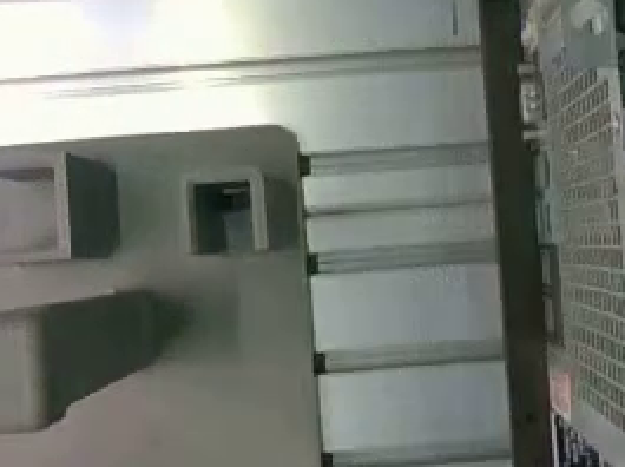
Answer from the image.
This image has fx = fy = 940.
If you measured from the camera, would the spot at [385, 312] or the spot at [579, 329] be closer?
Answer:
spot at [579, 329]
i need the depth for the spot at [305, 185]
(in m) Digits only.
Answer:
0.378
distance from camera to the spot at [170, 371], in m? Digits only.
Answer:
0.375
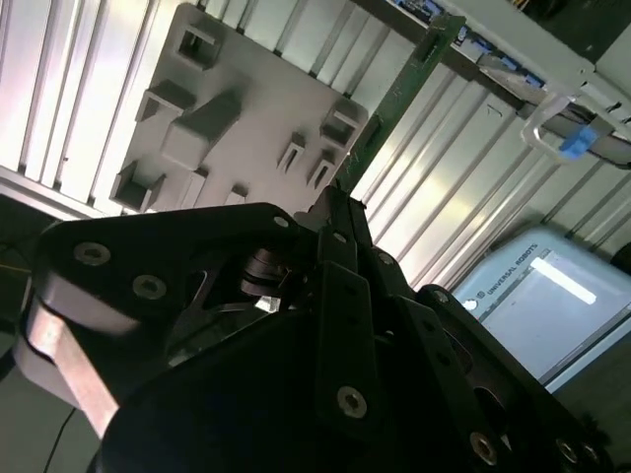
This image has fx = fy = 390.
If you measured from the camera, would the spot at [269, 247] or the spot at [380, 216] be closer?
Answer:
spot at [269, 247]
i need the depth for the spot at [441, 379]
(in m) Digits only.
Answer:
0.078
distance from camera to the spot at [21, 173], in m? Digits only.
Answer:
0.443
